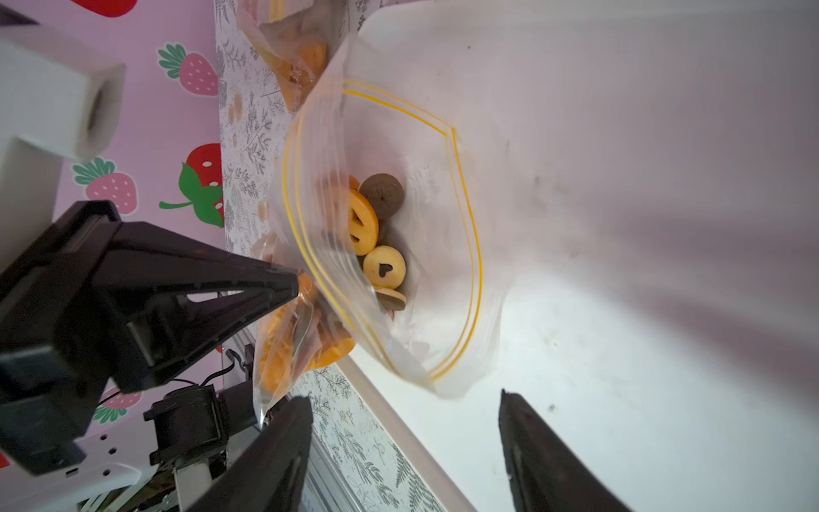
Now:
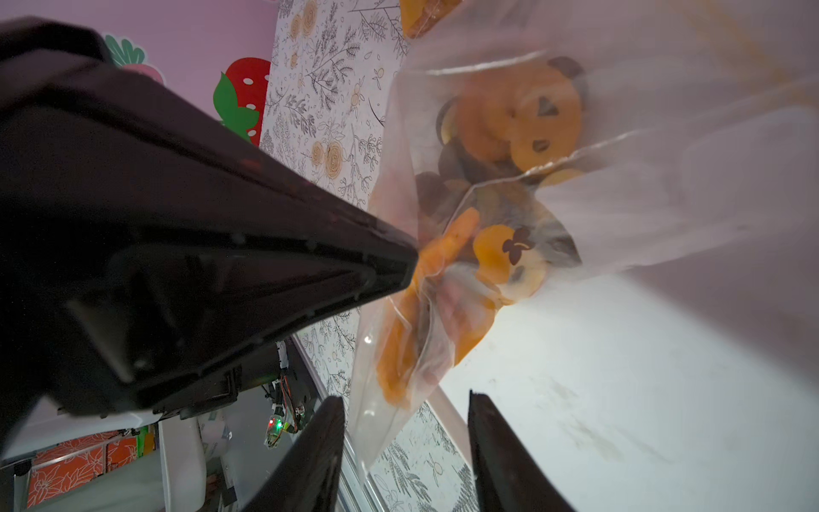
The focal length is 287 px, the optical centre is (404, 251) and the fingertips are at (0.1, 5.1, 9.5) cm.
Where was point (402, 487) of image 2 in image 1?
[365, 478]
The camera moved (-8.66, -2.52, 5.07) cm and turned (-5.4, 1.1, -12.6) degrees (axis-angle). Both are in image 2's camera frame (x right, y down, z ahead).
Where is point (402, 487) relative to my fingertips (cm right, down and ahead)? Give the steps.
Match in image 1: (365, 478)
Lens distortion: small
Without the rotation = (365, 478) rotated by (5.4, -1.1, 12.6) degrees = (319, 425)
Disparity in x = 319 - 402 = -83 px
Pixels from centre = 319 - 404 = -85 px
Depth = (focal length * move right - pixels from centre * move ahead) / disparity = (287 * (-8.66) - (-85) * 5.07) / (-83) = (-2485.42 - (-430.95)) / (-83) = -2054.47 / (-83) = 24.8 cm
Right of the camera: about -0.1 cm
Down from the camera: about 19.1 cm
From the fingertips = (right, down, depth) - fingertips = (-0.1, 19.1, 24.8) - (0.1, 5.1, 9.5) = (-0.2, 14.0, 15.3) cm
Between the fingers? no
